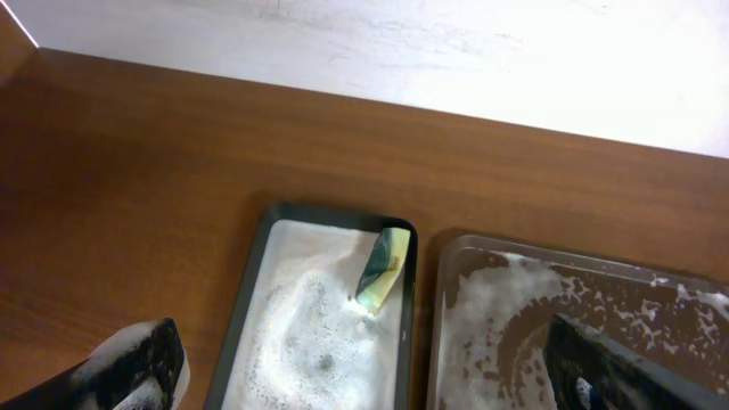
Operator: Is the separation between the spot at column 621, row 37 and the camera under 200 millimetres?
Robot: no
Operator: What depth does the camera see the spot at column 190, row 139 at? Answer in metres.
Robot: 0.524 metres, roughly.
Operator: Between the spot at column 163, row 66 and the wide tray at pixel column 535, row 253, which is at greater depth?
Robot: The spot at column 163, row 66 is further away.
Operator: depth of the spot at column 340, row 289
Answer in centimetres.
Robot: It's roughly 43.1 centimetres from the lens.
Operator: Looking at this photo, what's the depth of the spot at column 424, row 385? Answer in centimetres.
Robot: 39.2 centimetres, roughly.
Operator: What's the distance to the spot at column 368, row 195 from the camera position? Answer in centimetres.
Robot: Estimated at 50.4 centimetres.
